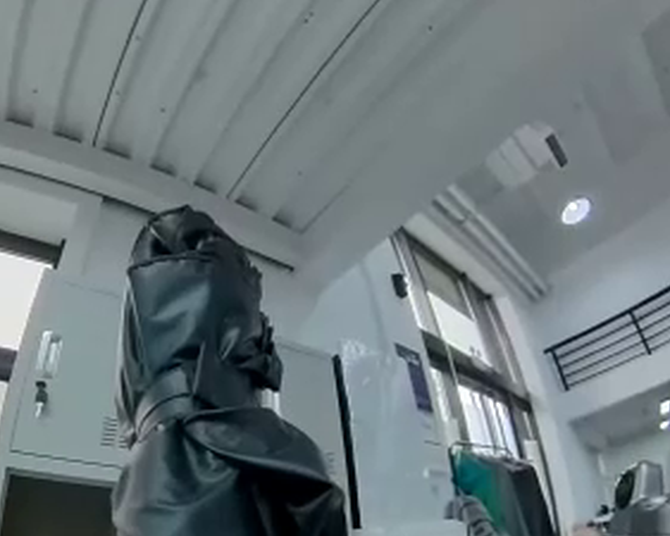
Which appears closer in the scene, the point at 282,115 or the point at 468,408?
the point at 282,115

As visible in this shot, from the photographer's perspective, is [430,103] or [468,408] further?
[468,408]

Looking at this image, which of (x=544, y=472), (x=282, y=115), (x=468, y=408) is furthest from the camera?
(x=544, y=472)

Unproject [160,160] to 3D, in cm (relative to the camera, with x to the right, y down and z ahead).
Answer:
(-83.2, -58.8, 173.4)

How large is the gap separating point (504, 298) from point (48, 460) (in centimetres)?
688.4

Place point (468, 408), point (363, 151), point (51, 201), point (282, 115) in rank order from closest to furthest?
1. point (51, 201)
2. point (282, 115)
3. point (363, 151)
4. point (468, 408)

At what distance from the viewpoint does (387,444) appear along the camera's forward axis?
1219mm

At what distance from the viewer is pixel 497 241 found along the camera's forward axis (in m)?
5.80

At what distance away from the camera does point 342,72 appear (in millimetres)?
1678

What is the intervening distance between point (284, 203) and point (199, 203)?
50.8 centimetres

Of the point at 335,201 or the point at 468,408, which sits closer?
the point at 335,201

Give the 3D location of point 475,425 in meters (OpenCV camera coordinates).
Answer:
(1.546, 1.526, 3.600)

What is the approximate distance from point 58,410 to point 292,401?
630 mm

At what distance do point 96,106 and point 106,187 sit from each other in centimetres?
38.1

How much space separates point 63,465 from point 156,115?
1578mm

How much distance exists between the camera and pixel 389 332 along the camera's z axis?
2647mm

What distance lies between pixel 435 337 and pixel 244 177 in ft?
8.62

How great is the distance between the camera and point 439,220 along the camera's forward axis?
5.29m

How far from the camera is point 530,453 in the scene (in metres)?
4.50

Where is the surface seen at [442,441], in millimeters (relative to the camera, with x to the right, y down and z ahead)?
(819, 1166, 2415)

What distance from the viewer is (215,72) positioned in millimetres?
1525

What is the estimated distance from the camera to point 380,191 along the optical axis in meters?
1.99

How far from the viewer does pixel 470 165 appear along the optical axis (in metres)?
1.77
